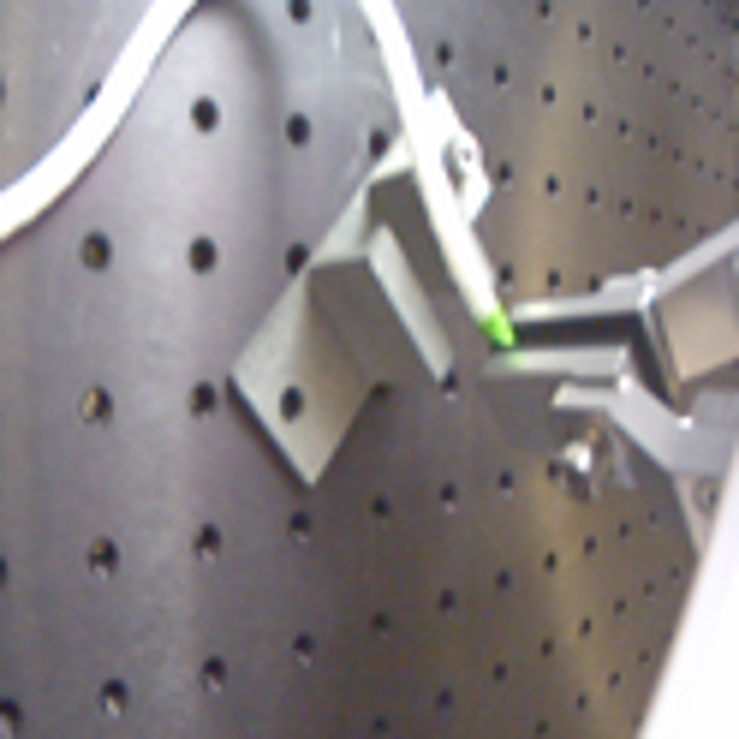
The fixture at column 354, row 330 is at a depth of 0.150 m.
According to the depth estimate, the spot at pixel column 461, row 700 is 0.188 m from the camera.
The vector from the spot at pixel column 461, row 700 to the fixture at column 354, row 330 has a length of 0.100 m.
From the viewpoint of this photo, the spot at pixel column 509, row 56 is 0.193 m away.
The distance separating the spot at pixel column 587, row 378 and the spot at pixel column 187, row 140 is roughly 0.093 m.
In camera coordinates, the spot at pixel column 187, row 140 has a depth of 0.134 m.
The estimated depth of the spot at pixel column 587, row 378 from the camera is 0.108 m.
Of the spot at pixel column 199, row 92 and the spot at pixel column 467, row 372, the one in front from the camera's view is the spot at pixel column 199, row 92.
